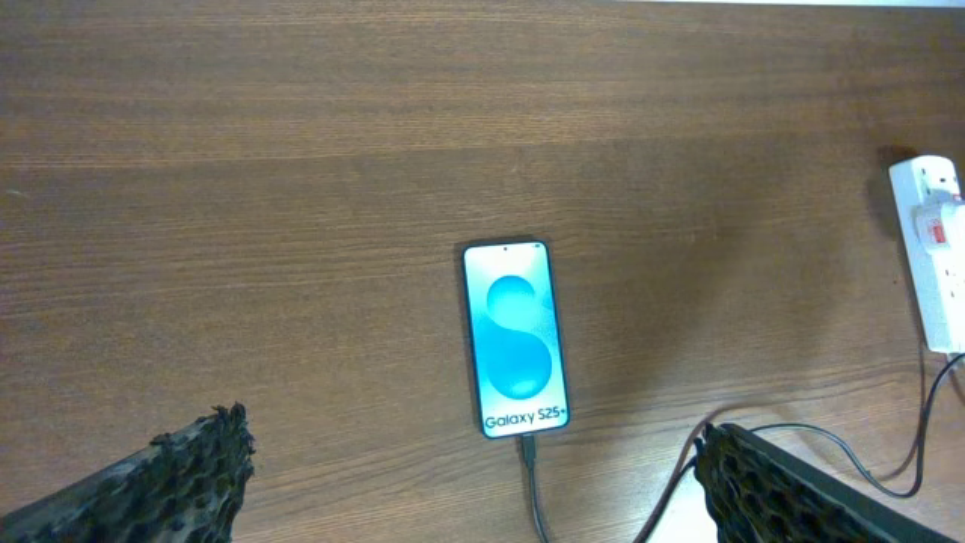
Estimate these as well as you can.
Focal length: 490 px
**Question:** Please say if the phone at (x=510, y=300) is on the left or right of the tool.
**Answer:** right

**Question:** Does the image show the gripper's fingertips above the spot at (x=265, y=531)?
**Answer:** yes

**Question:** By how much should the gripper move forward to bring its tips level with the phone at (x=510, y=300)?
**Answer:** 0.288 meters

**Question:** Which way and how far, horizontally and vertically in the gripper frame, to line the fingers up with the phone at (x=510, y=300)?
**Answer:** right 0.023 meters, then down 0.130 meters

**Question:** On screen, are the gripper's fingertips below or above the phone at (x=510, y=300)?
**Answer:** below

